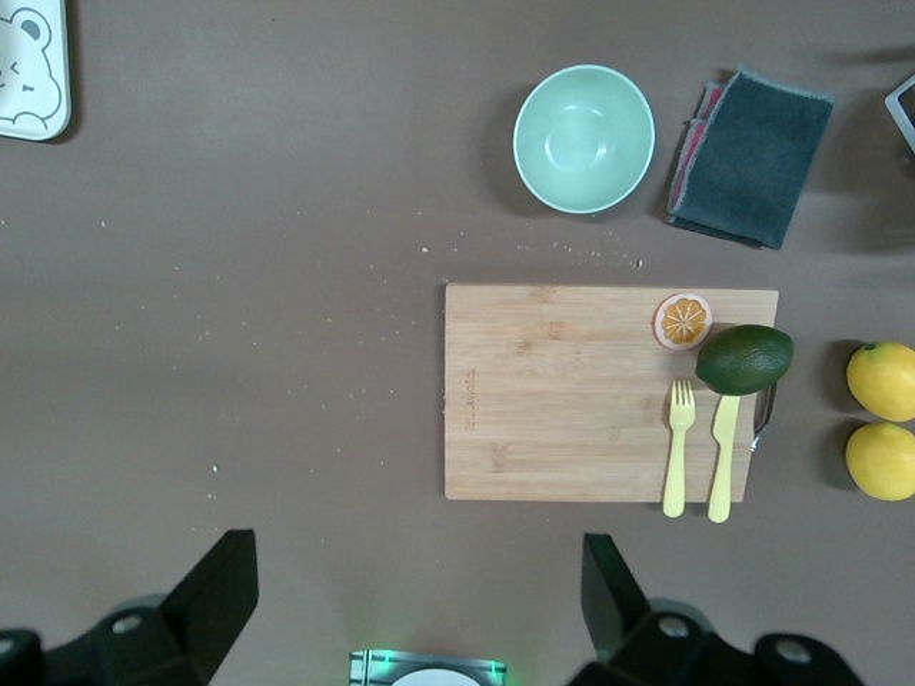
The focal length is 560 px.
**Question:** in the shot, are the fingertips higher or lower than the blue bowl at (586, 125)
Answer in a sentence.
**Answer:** The fingertips are lower in the shot.

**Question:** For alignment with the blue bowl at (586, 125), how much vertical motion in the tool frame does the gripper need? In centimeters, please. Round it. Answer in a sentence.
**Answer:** Shift 22cm up to line up.

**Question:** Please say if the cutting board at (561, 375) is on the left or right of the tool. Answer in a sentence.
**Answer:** That's right.

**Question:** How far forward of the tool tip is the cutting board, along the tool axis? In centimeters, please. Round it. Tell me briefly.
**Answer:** About 40cm, forward only.

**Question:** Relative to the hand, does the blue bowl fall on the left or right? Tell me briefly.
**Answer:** Right, no doubt.

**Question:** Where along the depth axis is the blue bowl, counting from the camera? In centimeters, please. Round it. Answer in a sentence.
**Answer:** The depth is 50cm.

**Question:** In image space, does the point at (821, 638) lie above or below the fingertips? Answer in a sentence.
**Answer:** In the image, the point at (821, 638) is below the fingertips.

